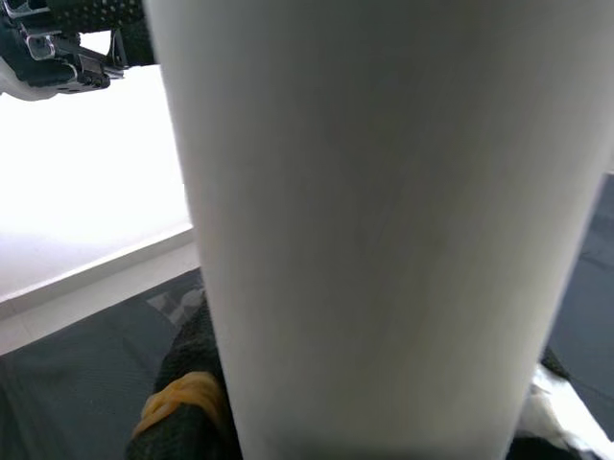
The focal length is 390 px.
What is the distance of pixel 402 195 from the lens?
46 mm

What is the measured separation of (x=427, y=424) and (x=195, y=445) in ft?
0.123

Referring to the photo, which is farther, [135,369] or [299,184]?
[135,369]

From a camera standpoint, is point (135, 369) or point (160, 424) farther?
point (135, 369)

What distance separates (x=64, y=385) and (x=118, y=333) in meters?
0.049

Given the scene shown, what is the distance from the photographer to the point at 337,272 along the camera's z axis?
5.0cm

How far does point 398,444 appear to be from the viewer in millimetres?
65

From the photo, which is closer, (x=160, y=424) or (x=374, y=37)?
(x=374, y=37)

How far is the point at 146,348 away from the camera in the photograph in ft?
0.927

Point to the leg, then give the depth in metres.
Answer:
[384,210], 0.047 metres

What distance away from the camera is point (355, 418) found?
0.204 ft

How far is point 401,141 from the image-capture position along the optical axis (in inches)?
1.75

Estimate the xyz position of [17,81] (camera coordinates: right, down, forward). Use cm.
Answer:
(-14.4, -7.2, 19.3)

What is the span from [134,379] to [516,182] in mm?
277

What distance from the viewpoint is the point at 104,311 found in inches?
12.12

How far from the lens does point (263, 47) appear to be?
4.3 centimetres

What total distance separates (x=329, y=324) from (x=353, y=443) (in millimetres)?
25

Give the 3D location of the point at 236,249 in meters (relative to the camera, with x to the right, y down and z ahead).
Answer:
(-0.010, 0.003, 0.053)
